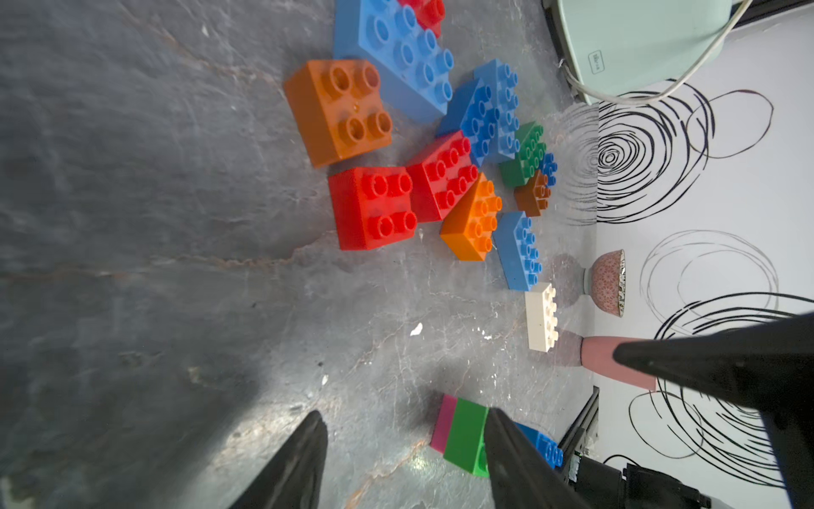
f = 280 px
If the green brick at x=464, y=453 were put where the orange brick at x=343, y=119 is and the orange brick at x=343, y=119 where the green brick at x=464, y=453 is, would the orange brick at x=343, y=119 be moving toward the camera? no
From the camera's view, can you rule out the blue brick at x=513, y=237 being to the left of the orange brick at x=343, y=119? yes
Which side of the blue brick at x=513, y=237 is the orange brick at x=343, y=119 not on, right or left? right
